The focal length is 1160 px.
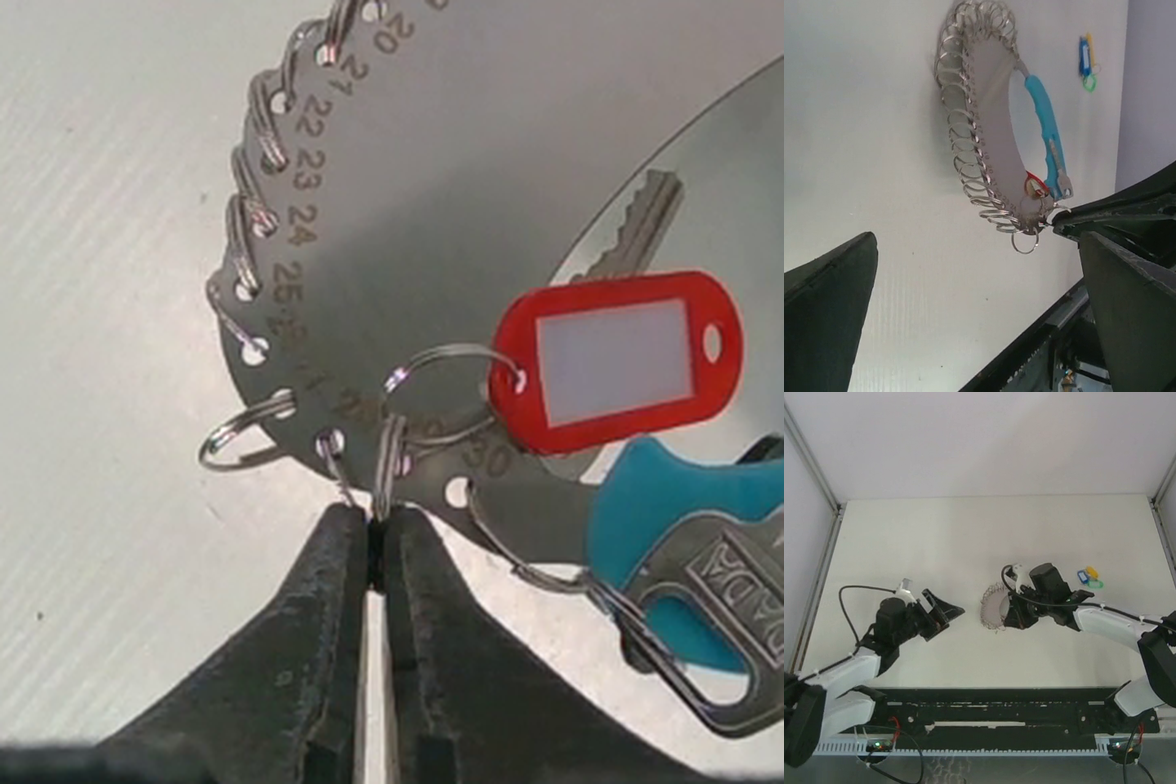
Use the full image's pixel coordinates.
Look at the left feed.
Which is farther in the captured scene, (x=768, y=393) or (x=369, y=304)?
(x=768, y=393)

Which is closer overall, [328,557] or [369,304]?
[328,557]

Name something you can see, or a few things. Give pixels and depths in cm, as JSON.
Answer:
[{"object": "red tag", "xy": [616, 358], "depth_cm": 14.0}, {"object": "silver key", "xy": [744, 596], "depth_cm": 13.2}]

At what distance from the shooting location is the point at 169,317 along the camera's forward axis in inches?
9.38

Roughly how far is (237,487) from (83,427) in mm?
40

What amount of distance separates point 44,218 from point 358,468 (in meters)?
0.130

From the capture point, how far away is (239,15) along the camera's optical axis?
0.224 meters

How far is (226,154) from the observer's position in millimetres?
228

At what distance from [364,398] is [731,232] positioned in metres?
0.074

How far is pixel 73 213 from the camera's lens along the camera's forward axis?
0.246m

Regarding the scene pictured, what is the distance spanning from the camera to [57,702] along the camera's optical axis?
0.863ft

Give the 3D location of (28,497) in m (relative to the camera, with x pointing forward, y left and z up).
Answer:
(0.260, 0.082, -0.024)

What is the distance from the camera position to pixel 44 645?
0.263m

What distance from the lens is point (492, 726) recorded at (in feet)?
0.262

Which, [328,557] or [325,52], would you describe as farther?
[325,52]

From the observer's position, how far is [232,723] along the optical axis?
80 mm

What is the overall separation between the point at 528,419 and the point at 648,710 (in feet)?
0.282

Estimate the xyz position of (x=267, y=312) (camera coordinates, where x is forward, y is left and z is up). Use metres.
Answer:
(0.161, 0.017, 0.011)
